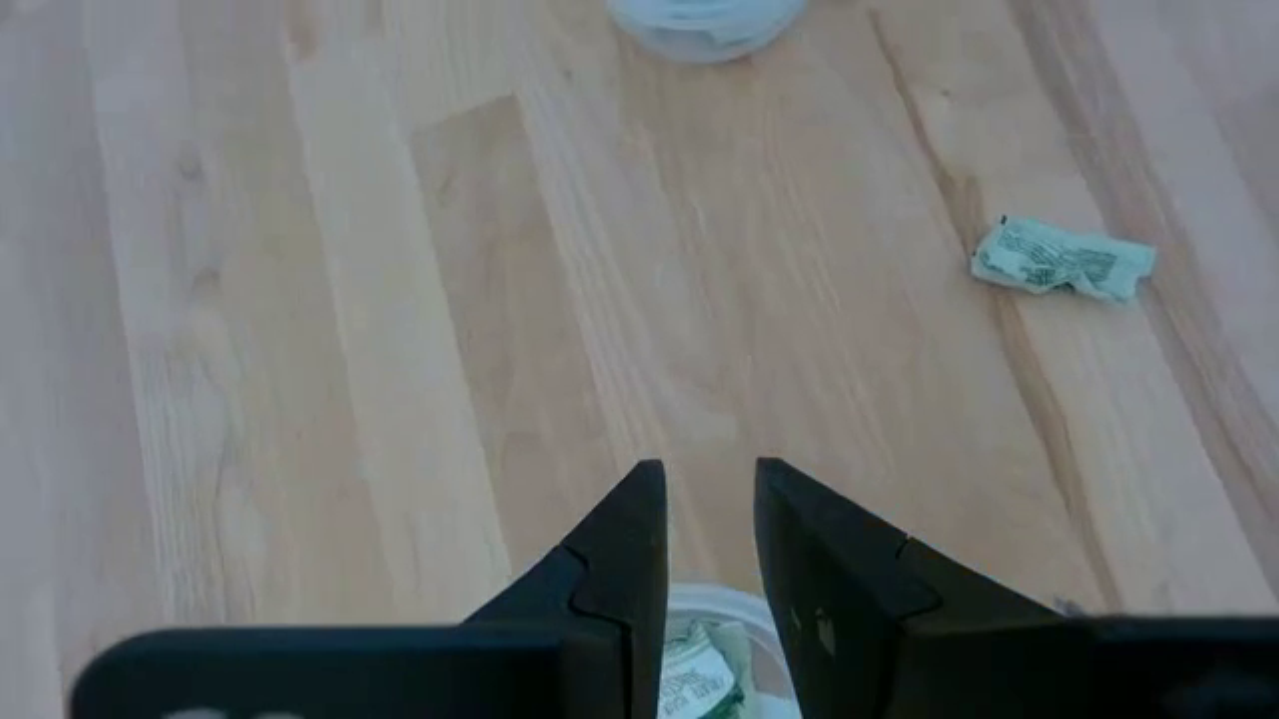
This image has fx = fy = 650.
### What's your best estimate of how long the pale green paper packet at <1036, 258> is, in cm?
5.0 centimetres.

